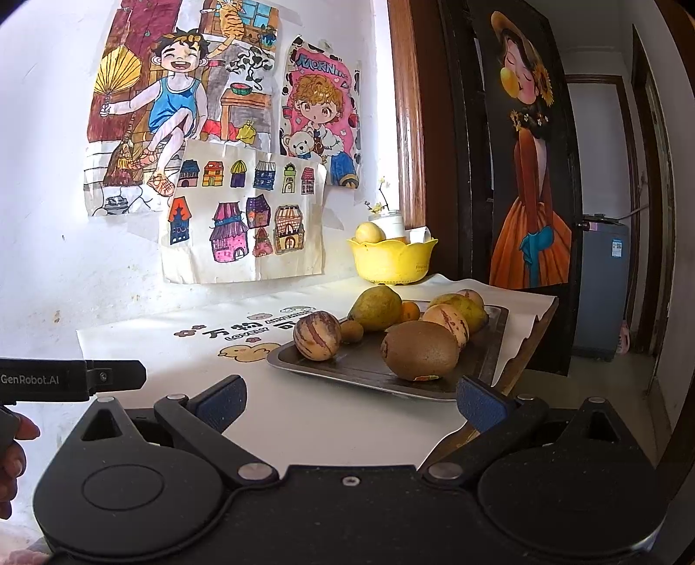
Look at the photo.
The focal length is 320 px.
> Say which is nearer to the lens: the spot at [574, 221] or the spot at [400, 342]. Answer in a sentence.
It's the spot at [400, 342].
> When you look at this photo, can you tell me which of the two, the spot at [153, 147] or the spot at [331, 156], is positioned farther away from the camera that took it? Answer in a sentence.
The spot at [331, 156] is the farther one.
> Please identify which of the spot at [494, 357] and the spot at [272, 211] is nearest the camera. Tell me briefly.
the spot at [494, 357]
> How far is the spot at [613, 290] from where the picture was taken? [cm] Tell me briefly.
Somewhere near 145.5 centimetres.
